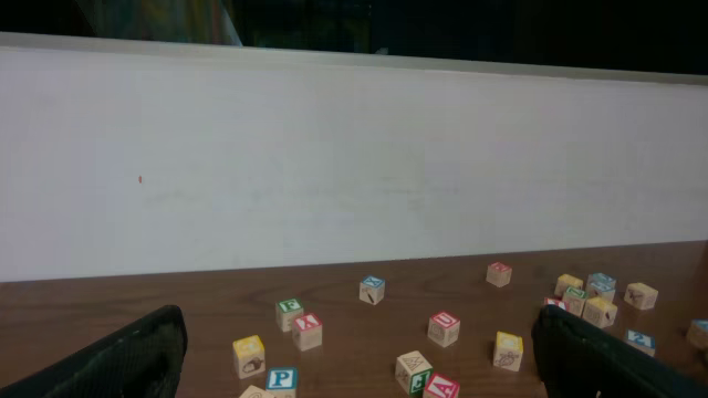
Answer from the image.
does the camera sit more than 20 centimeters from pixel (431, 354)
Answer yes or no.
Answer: yes
